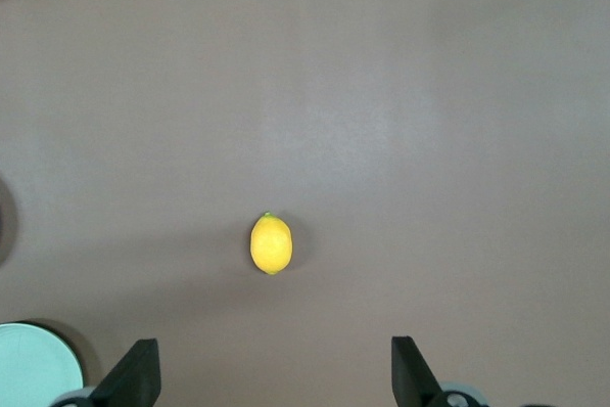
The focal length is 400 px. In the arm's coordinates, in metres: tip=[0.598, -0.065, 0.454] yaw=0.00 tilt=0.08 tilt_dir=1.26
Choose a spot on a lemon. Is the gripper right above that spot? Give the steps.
Lemon: at (272, 233)
Going straight down, the gripper lands at: (286, 228)
Error right in the image ~ -0.020 m
Error up in the image ~ -0.005 m
Image right, in the arm's axes = (cos(yaw), sin(yaw)) = (cos(0.00), sin(0.00)) = (1.000, 0.000)
Image up, in the arm's axes = (-sin(yaw), cos(yaw)) = (0.000, 1.000)
Move = error right * image right + error up * image up = -0.020 * (1.000, 0.000) + (-0.005) * (0.000, 1.000) = (-0.020, -0.005) m
Goal = tip + move = (0.598, -0.065) + (-0.020, -0.005) = (0.578, -0.070) m
Length of the move = sqrt((-0.020)**2 + (-0.005)**2) = 0.021 m
Lined up (within 0.02 m)? 0.021 >= 0.02, so no
